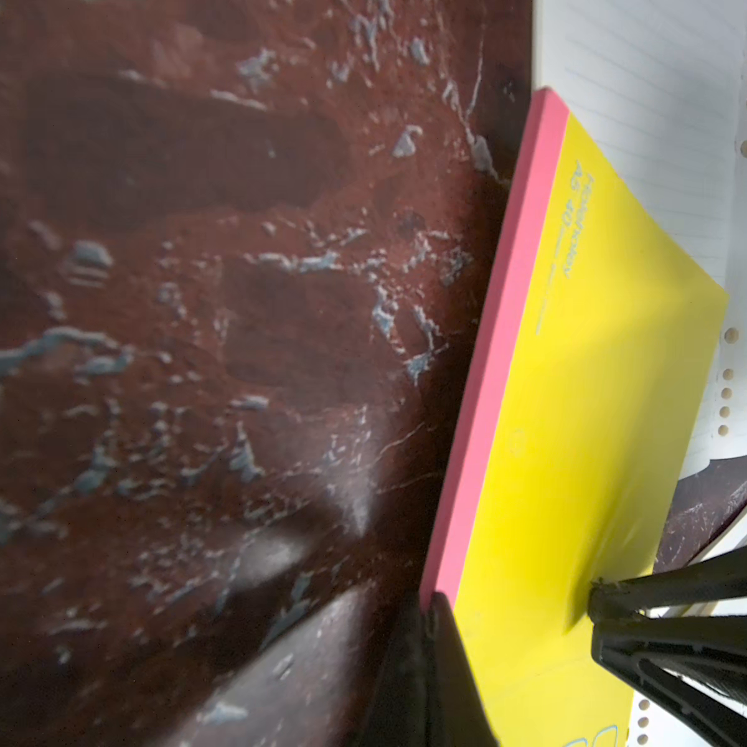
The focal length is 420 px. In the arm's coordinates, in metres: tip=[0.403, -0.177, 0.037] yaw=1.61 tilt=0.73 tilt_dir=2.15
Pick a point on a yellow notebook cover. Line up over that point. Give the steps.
Yellow notebook cover: pixel (601, 322)
Spot straight below the gripper: (384, 573)
Error right in the picture ≈ 0.073 m
Error up in the picture ≈ 0.060 m
Picture right, in the arm's axes = (cos(yaw), sin(yaw)) = (cos(1.61), sin(1.61)) = (-0.039, 0.999)
Picture up, in the arm's axes = (-sin(yaw), cos(yaw)) = (-0.999, -0.039)
Move = error right × picture right + error up × picture up = 0.073 × (-0.039, 0.999) + 0.060 × (-0.999, -0.039) = (-0.063, 0.071) m
New position = tip + move = (0.403, -0.177) + (-0.063, 0.071) = (0.340, -0.106) m
Distance to move = √((-0.063)² + 0.071²) = 0.095 m
Lined up already (within 0.02 m)? 0.095 ≥ 0.02, so no
